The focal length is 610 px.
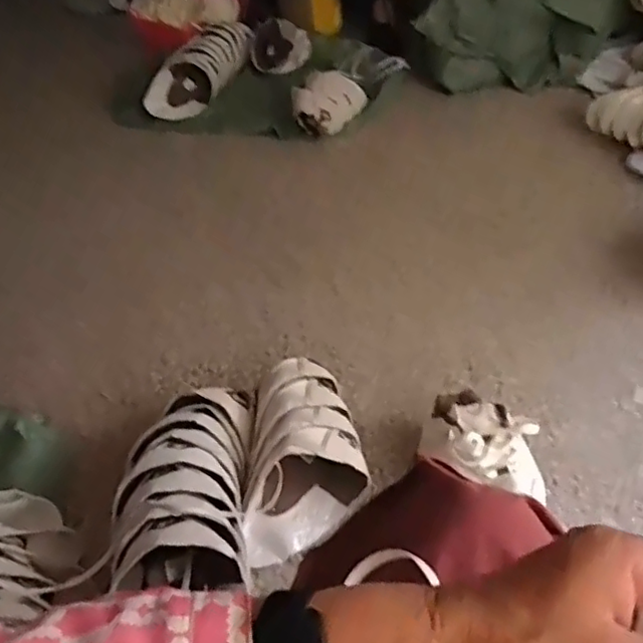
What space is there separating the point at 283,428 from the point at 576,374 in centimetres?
50.9

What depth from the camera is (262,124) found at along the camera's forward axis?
61.37 inches

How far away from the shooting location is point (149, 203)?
5.023 feet

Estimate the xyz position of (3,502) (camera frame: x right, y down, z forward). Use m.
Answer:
(-0.422, 0.241, 0.816)

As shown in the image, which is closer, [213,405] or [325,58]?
[213,405]

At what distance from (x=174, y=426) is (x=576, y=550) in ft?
2.100

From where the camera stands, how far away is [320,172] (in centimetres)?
148.7

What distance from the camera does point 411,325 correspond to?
3.655ft

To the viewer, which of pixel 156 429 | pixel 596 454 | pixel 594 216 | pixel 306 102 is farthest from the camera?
pixel 306 102

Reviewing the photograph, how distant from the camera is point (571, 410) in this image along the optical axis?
0.962 metres

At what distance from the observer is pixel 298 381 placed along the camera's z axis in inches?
34.10

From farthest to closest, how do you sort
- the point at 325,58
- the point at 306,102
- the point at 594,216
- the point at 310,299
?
1. the point at 325,58
2. the point at 306,102
3. the point at 594,216
4. the point at 310,299

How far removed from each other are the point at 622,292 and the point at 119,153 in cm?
125.1

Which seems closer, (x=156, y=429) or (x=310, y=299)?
(x=156, y=429)

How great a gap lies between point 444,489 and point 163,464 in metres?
0.436

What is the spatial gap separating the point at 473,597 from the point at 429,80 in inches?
62.39

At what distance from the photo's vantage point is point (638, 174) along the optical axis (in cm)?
138.4

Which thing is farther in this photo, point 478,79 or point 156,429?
point 478,79

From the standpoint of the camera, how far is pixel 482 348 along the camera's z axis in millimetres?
1062

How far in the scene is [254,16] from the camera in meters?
1.860

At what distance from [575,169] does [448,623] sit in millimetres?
1390

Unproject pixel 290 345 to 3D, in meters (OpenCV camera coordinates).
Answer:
(-0.055, 0.042, 1.101)

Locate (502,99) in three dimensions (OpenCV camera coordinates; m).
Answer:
(0.479, -0.585, 1.621)
